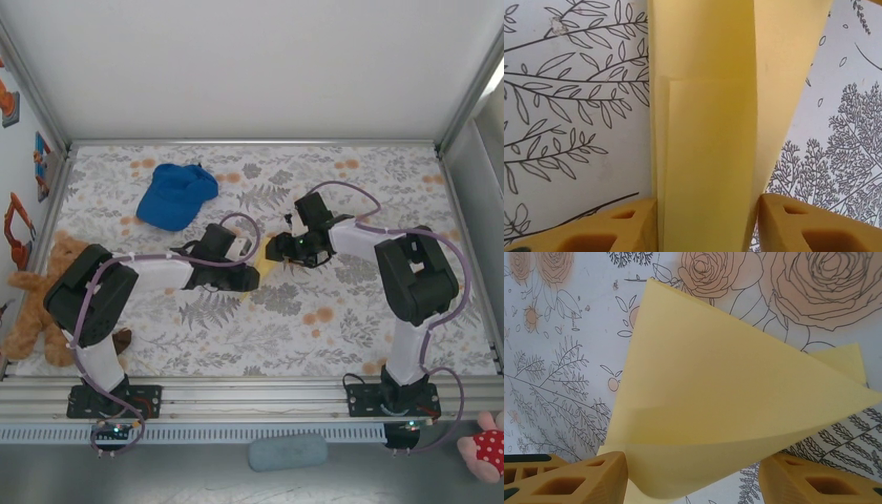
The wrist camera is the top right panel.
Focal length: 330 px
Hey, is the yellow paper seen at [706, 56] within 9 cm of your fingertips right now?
yep
